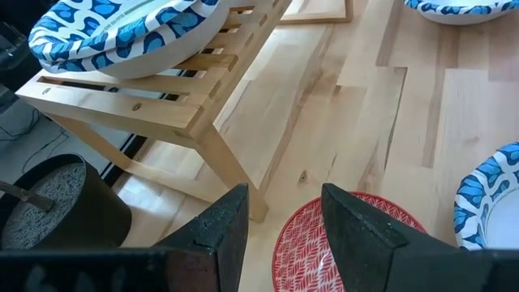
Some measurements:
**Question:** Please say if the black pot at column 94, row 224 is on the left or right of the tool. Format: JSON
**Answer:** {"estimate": "left"}

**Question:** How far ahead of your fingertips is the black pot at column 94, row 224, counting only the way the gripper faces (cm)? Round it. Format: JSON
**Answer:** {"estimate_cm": 14}

